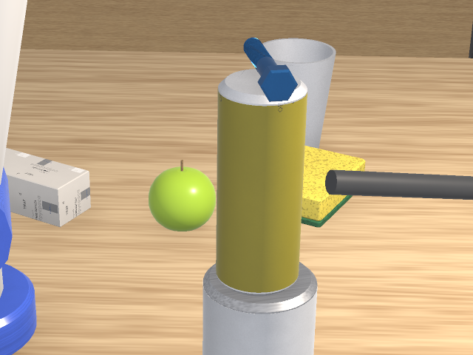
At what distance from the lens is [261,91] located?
2.025 ft

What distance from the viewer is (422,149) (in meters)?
1.154

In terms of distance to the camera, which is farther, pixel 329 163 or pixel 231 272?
pixel 329 163

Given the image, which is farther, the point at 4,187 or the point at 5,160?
the point at 5,160

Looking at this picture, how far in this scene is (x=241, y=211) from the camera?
25.27 inches

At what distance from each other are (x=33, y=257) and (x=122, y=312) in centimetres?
12.1

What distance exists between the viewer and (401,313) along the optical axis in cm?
85.8

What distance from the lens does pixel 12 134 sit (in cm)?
117.1

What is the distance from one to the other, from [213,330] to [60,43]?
11.584 ft

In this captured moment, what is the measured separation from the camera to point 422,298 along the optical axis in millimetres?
879

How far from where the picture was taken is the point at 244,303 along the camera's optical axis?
663 mm

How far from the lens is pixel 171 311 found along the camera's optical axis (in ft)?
2.802

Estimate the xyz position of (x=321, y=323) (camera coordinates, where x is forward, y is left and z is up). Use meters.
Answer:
(0.842, -0.067, -0.115)

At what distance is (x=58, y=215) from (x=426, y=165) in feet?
1.278

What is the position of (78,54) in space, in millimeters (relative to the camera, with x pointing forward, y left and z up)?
(1416, 209, 163)

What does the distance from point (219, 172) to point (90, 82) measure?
2.313 feet

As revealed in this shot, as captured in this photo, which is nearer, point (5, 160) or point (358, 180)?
point (358, 180)
